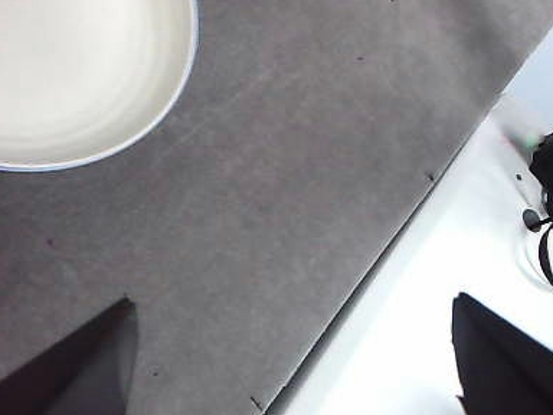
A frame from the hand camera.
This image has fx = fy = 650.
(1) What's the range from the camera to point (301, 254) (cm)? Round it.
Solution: 42 cm.
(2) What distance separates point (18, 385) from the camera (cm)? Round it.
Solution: 9 cm.
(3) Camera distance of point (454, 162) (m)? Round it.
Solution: 0.51 m.
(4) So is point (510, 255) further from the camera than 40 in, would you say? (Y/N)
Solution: N.
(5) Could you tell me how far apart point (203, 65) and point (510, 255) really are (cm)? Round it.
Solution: 28 cm.
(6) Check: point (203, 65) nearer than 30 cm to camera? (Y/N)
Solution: N.
